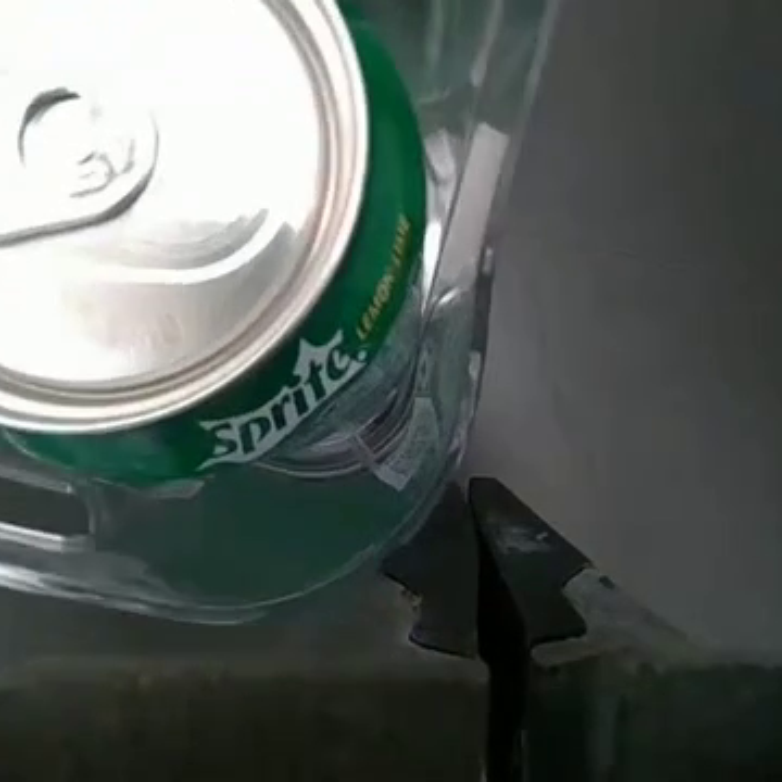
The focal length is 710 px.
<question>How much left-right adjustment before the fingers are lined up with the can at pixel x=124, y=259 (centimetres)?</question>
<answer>4.4 left</answer>
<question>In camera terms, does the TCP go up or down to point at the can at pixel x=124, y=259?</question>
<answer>up</answer>
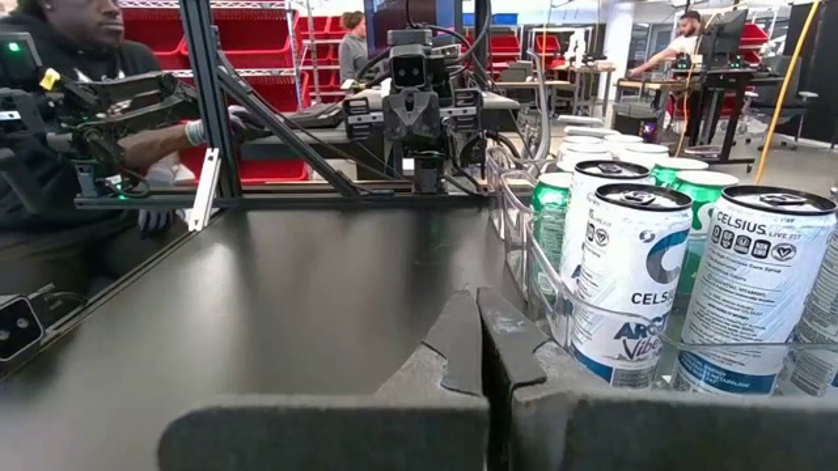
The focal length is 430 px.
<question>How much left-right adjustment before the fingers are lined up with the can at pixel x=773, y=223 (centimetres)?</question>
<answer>16.8 right</answer>
